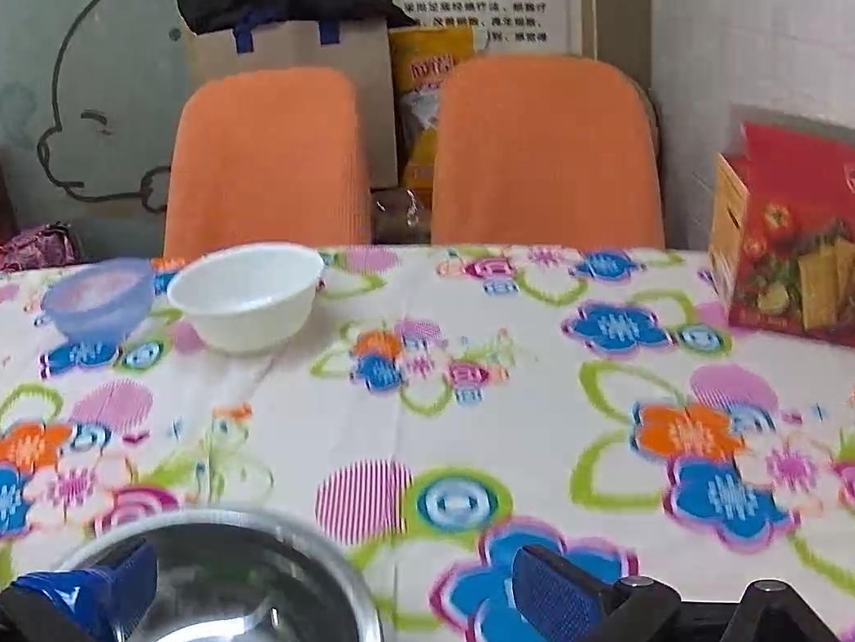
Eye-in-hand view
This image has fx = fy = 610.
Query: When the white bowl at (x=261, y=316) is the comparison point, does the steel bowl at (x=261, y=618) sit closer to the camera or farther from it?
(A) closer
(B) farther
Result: (A)
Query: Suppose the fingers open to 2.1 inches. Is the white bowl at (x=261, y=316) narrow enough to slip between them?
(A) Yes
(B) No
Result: (B)
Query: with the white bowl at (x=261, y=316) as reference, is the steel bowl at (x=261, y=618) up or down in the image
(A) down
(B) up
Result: (A)
